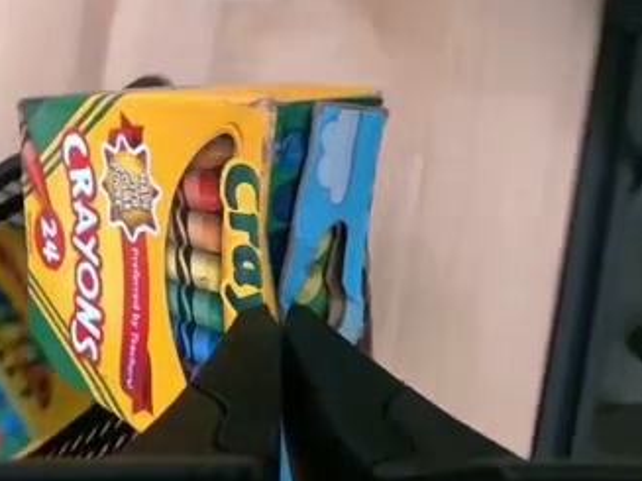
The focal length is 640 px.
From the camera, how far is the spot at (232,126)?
Depth: 10.8 centimeters.
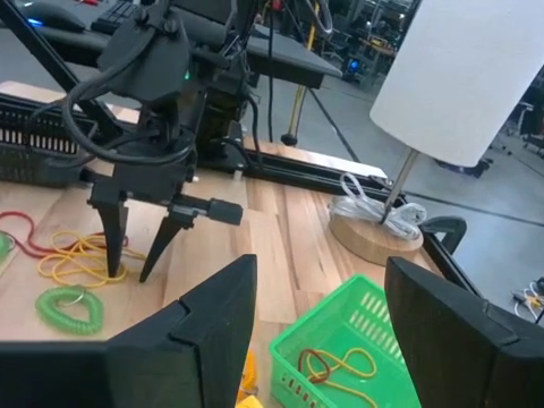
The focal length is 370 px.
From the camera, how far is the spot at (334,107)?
Depth: 469.6 centimeters.
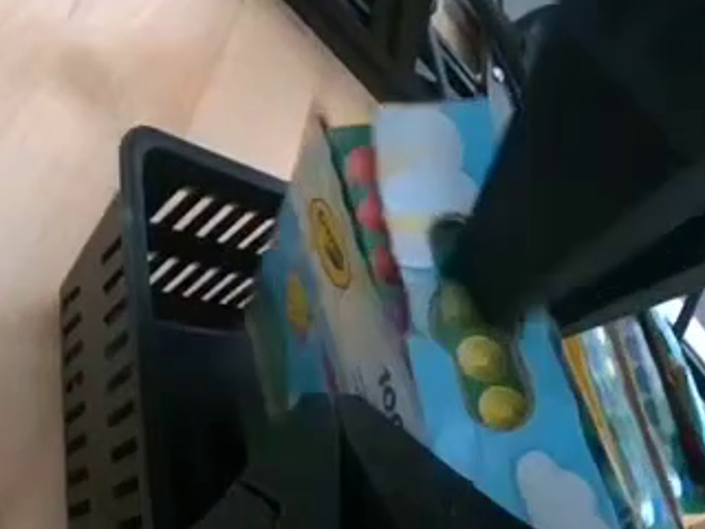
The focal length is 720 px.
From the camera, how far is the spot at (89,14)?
Depth: 22.9 centimeters.
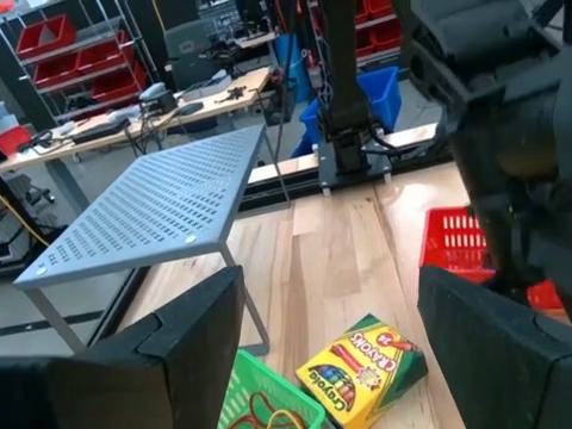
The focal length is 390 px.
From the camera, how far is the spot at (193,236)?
Depth: 36.9 centimeters.
